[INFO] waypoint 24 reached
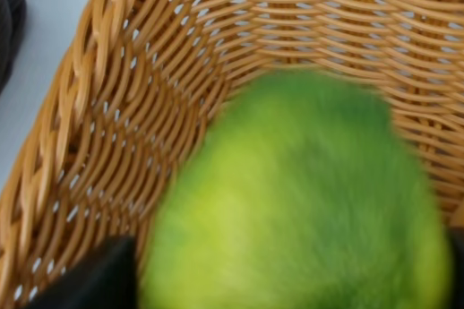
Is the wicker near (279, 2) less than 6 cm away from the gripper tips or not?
no
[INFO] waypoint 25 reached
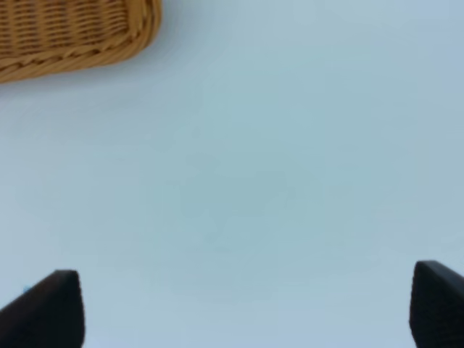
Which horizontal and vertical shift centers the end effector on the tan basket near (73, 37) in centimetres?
13.5 cm left, then 4.1 cm up
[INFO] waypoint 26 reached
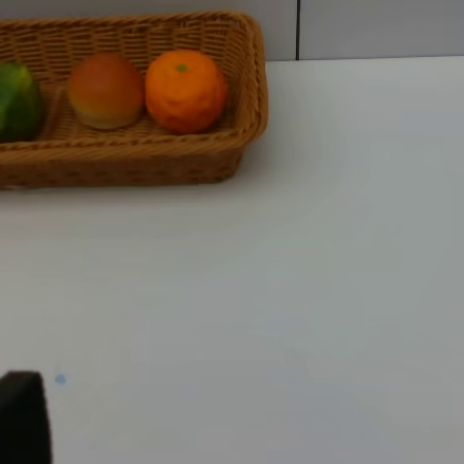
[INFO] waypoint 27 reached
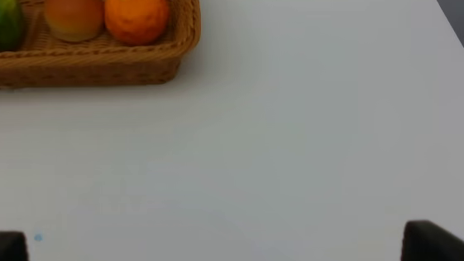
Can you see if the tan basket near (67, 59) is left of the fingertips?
yes
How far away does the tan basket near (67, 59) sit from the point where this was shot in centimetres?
48.9 cm
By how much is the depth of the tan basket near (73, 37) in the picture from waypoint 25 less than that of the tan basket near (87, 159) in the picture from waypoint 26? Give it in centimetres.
12.3 cm
